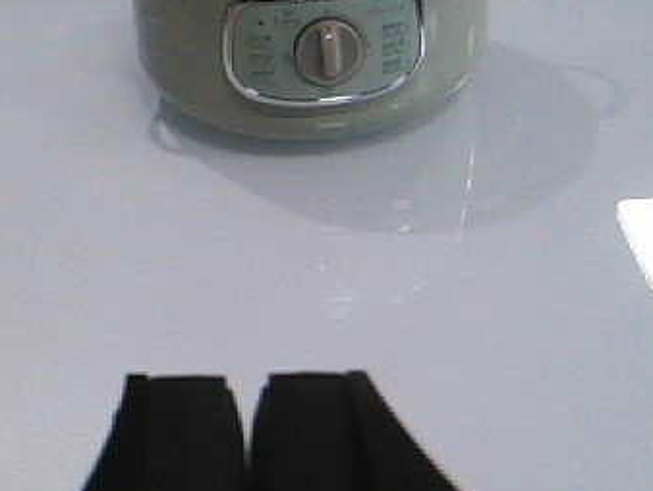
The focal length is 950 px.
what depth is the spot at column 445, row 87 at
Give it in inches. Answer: 24.1in.
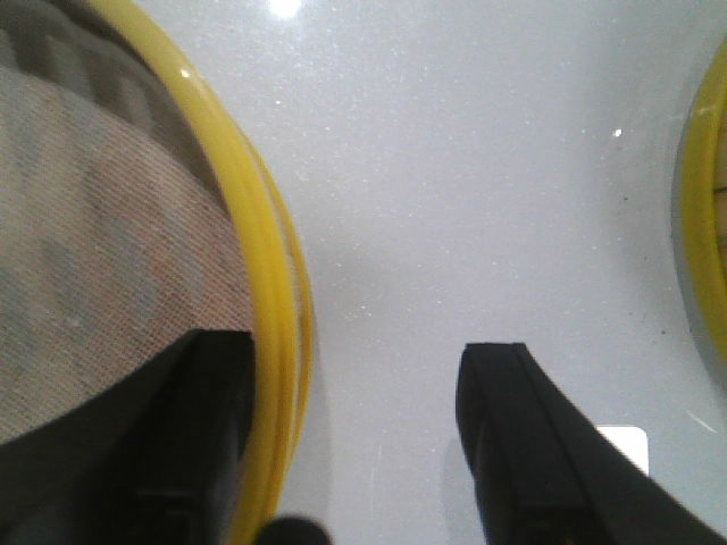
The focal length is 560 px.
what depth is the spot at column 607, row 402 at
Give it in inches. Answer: 7.0in.
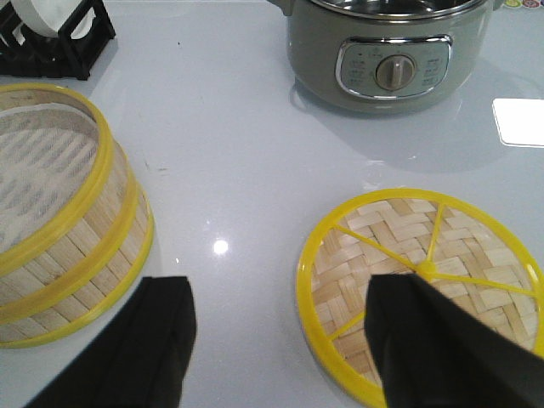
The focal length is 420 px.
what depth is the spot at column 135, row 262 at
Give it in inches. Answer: 16.1in.
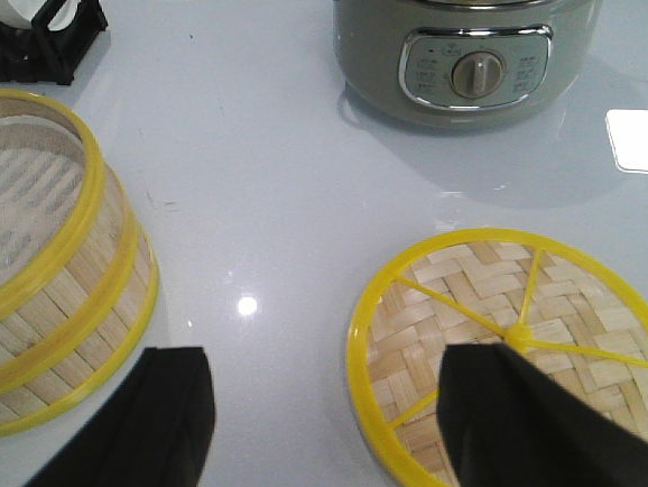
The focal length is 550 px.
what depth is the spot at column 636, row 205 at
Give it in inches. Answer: 18.7in.
